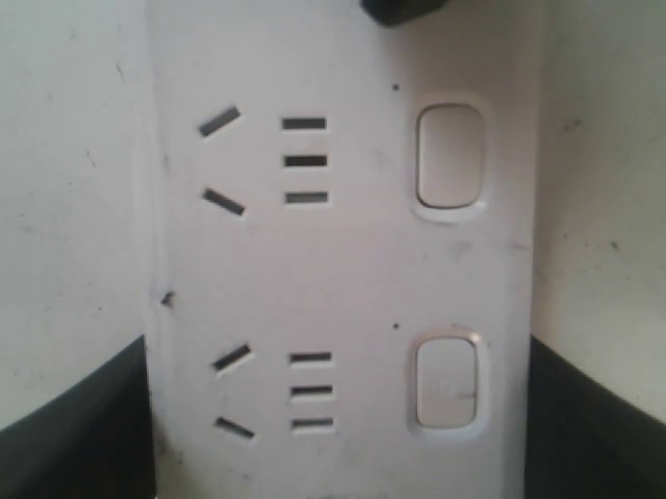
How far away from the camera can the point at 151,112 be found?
0.077 meters

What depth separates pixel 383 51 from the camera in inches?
3.05

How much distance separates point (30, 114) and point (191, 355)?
6.5 centimetres

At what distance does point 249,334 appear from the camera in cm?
8.3

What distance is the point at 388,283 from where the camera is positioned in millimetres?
83

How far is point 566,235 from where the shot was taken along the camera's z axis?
113 mm

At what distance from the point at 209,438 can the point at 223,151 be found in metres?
0.047

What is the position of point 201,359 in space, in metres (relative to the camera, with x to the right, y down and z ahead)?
(-0.021, 0.022, 0.083)

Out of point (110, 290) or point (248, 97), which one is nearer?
point (248, 97)

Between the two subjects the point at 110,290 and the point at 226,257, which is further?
the point at 110,290

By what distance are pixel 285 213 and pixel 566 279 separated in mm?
69

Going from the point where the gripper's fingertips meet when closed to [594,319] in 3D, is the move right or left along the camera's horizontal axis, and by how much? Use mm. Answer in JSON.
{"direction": "right", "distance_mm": 57}

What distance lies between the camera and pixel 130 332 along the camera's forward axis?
4.59 inches

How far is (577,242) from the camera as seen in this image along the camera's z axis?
0.113 meters

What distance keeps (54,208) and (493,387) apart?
96 millimetres

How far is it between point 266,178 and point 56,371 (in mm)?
77

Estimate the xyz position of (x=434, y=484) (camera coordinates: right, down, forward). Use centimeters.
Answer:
(1.2, 3.1, 6.2)

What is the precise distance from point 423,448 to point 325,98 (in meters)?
0.052

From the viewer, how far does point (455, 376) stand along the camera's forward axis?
0.283 feet

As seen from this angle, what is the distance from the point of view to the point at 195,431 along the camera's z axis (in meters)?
0.085

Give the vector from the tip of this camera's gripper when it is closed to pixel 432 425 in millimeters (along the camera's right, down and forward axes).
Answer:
(16, 2, -32)

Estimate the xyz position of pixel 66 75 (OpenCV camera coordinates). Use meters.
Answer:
(-0.055, -0.031, 0.107)

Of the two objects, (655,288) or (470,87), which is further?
(655,288)

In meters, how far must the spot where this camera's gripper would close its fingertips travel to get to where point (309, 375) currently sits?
0.036
